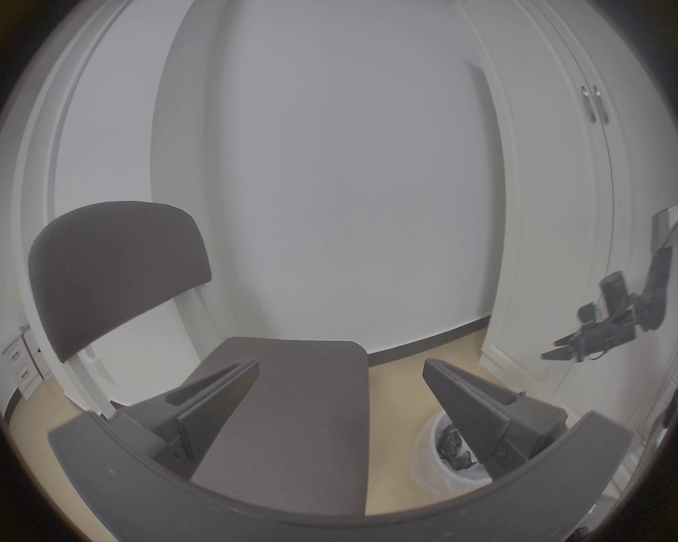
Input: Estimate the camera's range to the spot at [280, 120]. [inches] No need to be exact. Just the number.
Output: 20
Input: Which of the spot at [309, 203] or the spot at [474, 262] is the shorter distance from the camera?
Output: spot at [309, 203]
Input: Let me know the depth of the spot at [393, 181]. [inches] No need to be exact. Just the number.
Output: 25
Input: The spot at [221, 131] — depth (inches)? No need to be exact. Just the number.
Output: 18
